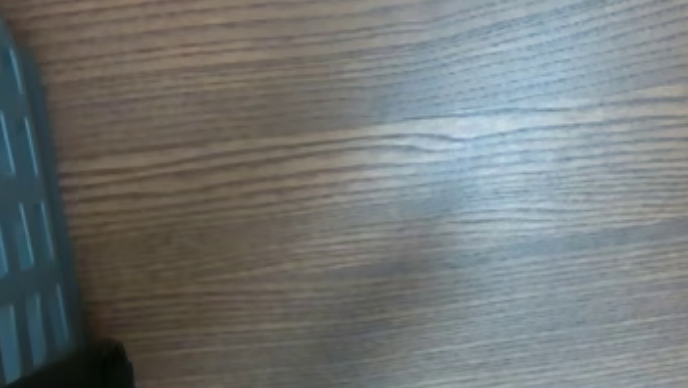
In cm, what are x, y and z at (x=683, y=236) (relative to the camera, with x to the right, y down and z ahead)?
(18.4, 2.4, 32.3)

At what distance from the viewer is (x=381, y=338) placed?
337mm

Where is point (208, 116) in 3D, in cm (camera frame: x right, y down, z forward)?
(-6.6, -4.0, 33.7)

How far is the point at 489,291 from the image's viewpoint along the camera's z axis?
1.088 ft

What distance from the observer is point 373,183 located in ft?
1.09

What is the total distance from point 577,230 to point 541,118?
6.3 centimetres

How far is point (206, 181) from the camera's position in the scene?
0.34 metres

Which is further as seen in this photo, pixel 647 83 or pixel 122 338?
pixel 122 338

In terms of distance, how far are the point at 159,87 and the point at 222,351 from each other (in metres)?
0.14

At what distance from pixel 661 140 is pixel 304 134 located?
19.1 centimetres

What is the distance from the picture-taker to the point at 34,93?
0.33 meters

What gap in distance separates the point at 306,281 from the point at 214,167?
0.07 meters

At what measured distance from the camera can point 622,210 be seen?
0.33m

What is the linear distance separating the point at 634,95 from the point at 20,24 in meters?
0.32

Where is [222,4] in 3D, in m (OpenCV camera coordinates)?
(-0.060, -0.097, 0.334)

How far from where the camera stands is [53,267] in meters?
0.31

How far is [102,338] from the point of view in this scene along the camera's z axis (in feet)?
1.13

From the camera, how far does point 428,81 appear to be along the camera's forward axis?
1.079 ft

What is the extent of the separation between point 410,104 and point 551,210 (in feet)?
0.31
